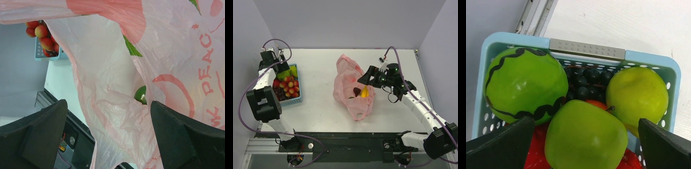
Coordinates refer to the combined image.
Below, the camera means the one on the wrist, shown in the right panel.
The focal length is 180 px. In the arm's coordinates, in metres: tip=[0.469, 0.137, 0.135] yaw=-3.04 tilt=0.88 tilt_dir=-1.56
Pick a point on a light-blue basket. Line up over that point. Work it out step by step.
Light-blue basket: at (586, 49)
Spot straight below the gripper: (585, 121)
Error right in the image ≈ 0.004 m
Error up in the image ≈ 0.069 m
Image right, in the arm's axes = (cos(yaw), sin(yaw)) = (cos(-3.04), sin(-3.04)) = (-0.995, -0.101)
Image up, in the arm's axes = (-sin(yaw), cos(yaw)) = (0.101, -0.995)
Move = error right × image right + error up × image up = 0.004 × (-0.995, -0.101) + 0.069 × (0.101, -0.995) = (0.003, -0.069) m
New position = tip + move = (0.469, 0.137) + (0.003, -0.069) = (0.472, 0.068) m
Distance to move = √(0.003² + (-0.069)²) = 0.069 m
Lined up to begin with (within 0.02 m)? 0.069 ≥ 0.02, so no
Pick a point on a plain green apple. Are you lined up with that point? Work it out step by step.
Plain green apple: at (586, 140)
Spot straight below the gripper: (585, 121)
Error right in the image ≈ 0.002 m
Error up in the image ≈ -0.014 m
Image right, in the arm's axes = (cos(yaw), sin(yaw)) = (cos(-3.04), sin(-3.04)) = (-0.995, -0.101)
Image up, in the arm's axes = (-sin(yaw), cos(yaw)) = (0.101, -0.995)
Move = error right × image right + error up × image up = 0.002 × (-0.995, -0.101) + (-0.014) × (0.101, -0.995) = (-0.003, 0.014) m
New position = tip + move = (0.469, 0.137) + (-0.003, 0.014) = (0.466, 0.151) m
Distance to move = √((-0.003)² + 0.014²) = 0.014 m
Lined up (within 0.02 m)? 0.014 < 0.02, so yes
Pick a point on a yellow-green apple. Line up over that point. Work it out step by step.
Yellow-green apple: at (637, 93)
Spot straight below the gripper: (585, 121)
Error right in the image ≈ 0.054 m
Error up in the image ≈ 0.024 m
Image right, in the arm's axes = (cos(yaw), sin(yaw)) = (cos(-3.04), sin(-3.04)) = (-0.995, -0.101)
Image up, in the arm's axes = (-sin(yaw), cos(yaw)) = (0.101, -0.995)
Move = error right × image right + error up × image up = 0.054 × (-0.995, -0.101) + 0.024 × (0.101, -0.995) = (-0.051, -0.029) m
New position = tip + move = (0.469, 0.137) + (-0.051, -0.029) = (0.418, 0.108) m
Distance to move = √((-0.051)² + (-0.029)²) = 0.059 m
Lined up to begin with (within 0.02 m)? 0.059 ≥ 0.02, so no
